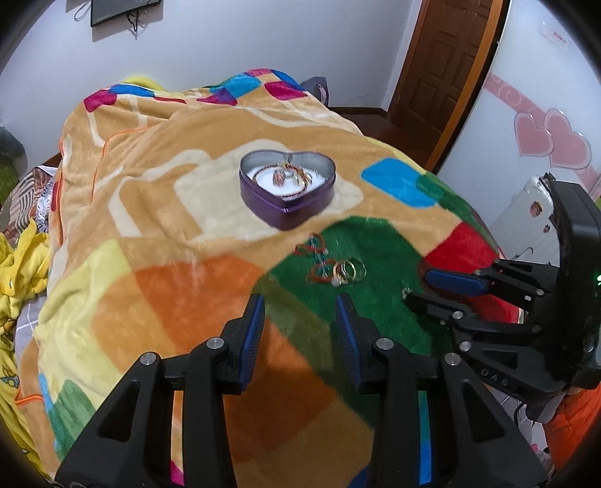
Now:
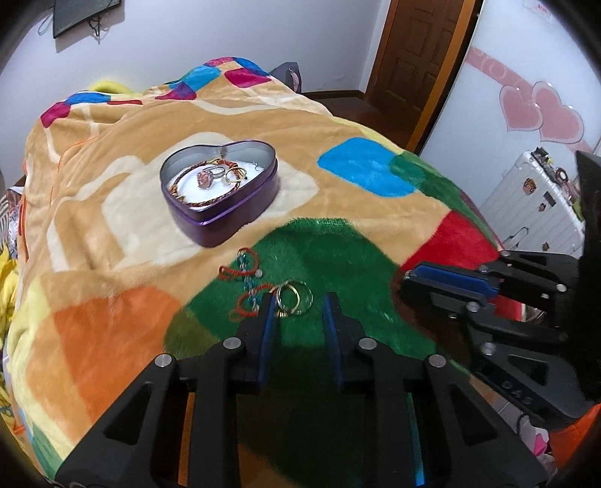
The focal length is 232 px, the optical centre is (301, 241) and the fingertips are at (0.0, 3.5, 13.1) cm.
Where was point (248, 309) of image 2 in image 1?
[320, 276]
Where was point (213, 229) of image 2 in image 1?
[290, 217]
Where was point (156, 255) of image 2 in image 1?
[237, 233]
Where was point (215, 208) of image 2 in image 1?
[294, 200]
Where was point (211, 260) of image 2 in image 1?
[285, 240]
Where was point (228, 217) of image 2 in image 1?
[302, 208]
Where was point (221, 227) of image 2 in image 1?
[294, 216]
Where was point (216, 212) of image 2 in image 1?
[294, 203]
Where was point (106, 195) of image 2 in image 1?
[174, 180]
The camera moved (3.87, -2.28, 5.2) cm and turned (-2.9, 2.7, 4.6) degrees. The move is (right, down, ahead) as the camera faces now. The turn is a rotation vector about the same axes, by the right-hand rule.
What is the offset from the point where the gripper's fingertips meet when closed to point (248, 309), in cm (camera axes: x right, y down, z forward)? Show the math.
Match in image 1: (320, 276)
Lens distortion: small
Without the rotation = (320, 276) rotated by (2.9, -2.7, -4.6) degrees = (311, 263)
Shift in x = 311 - 248 = 63 px
Pixels from centre = 311 - 301 = 10 px
Depth = (focal length · move right - pixels from centre · move ahead) / shift = (232 · 3.87 - 10 · 5.2) / 63 = (897.84 - 52) / 63 = 845.84 / 63 = 13.4 cm
Right of the camera ≈ -3.2 cm
Down from the camera ≈ 4.1 cm
From the fingertips = (right, down, depth) - fingertips = (-3.2, 4.1, 13.4) - (0.0, 3.5, 13.1) = (-3.2, 0.6, 0.3) cm
Would closing now pinch that exact spot? maybe
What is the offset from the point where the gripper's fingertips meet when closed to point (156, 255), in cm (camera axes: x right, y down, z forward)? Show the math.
Match in image 1: (237, 233)
Lens distortion: too large to triangulate
Depth ≈ 14.5 cm
Right of the camera ≈ -10.5 cm
Down from the camera ≈ 1.0 cm
From the fingertips = (right, down, depth) - fingertips = (-10.5, 1.0, 14.5) - (0.0, 3.5, 13.1) = (-10.5, -2.5, 1.4) cm
Would closing now pinch that exact spot? no
